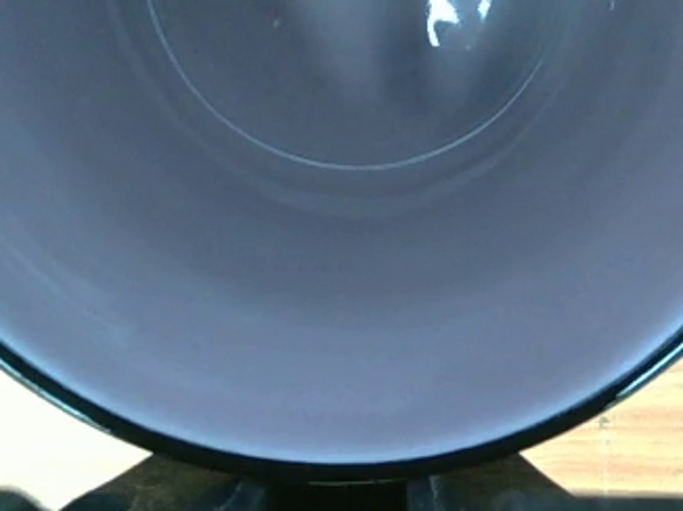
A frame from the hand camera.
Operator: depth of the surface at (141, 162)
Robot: 10.6cm
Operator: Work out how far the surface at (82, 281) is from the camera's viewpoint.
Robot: 8.6cm
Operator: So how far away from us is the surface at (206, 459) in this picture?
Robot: 8.0cm
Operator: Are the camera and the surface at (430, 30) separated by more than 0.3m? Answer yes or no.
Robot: no
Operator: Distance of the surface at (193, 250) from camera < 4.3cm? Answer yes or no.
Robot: no
